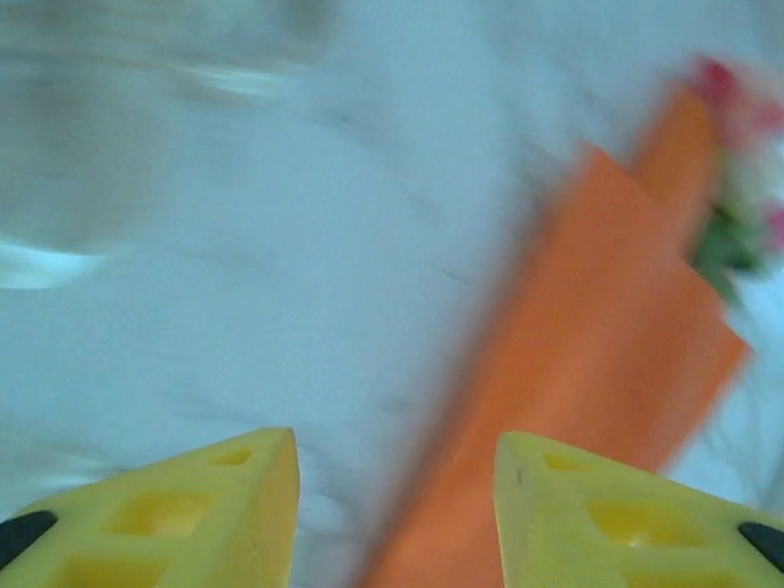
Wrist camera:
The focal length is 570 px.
Question: Ignoring left-right and up-down, how far ahead of the fingers along the approach axis is the marble located at x=304, y=287? (in centimetres) A rough figure will do.
Answer: 14 centimetres.

Question: Should the TCP slide left or right to align with the marble located at x=304, y=287?
Answer: Left.

